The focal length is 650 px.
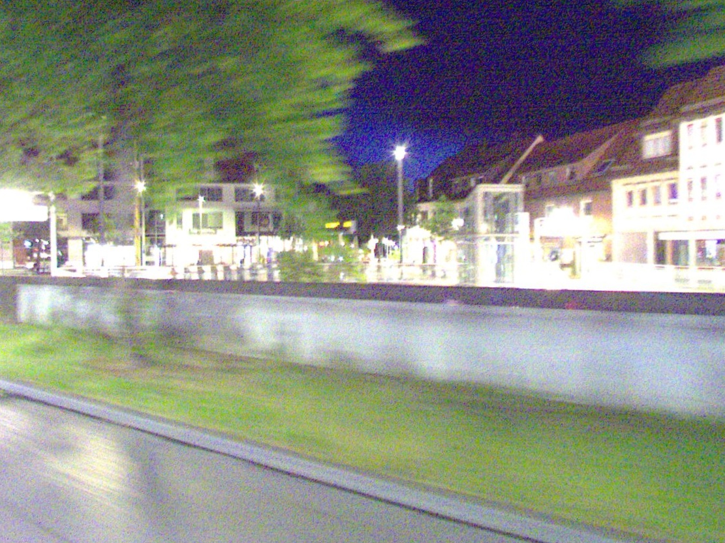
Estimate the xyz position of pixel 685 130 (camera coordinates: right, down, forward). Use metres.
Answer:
(17.27, -7.47, 37.79)

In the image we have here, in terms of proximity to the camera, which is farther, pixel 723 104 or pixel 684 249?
pixel 684 249

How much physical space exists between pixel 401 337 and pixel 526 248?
99.0ft

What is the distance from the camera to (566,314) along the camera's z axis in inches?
254

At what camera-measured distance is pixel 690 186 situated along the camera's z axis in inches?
1501

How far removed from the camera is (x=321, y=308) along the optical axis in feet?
26.5

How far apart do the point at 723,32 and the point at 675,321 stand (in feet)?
9.39

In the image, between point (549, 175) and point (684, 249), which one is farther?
point (549, 175)

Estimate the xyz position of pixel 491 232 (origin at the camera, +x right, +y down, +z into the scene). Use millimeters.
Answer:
(6040, -1828, 32197)

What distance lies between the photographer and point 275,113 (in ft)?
23.8

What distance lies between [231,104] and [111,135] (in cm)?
205

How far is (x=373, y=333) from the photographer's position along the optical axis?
7666 mm

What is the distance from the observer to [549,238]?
5090 centimetres

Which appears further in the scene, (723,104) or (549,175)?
(549,175)

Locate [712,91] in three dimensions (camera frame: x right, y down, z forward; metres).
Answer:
(18.03, -9.17, 36.44)

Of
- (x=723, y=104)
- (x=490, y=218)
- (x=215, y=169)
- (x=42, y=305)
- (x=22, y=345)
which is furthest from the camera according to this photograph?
(x=723, y=104)

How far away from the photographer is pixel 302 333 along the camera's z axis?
327 inches

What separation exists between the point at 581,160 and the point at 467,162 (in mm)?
18810

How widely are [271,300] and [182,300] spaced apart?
6.06 feet

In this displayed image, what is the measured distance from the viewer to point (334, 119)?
8.46 meters

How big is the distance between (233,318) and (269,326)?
2.25 feet

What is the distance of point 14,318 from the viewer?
11739mm

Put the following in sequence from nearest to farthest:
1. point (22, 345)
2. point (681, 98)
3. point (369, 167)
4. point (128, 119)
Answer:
point (128, 119) < point (22, 345) < point (681, 98) < point (369, 167)
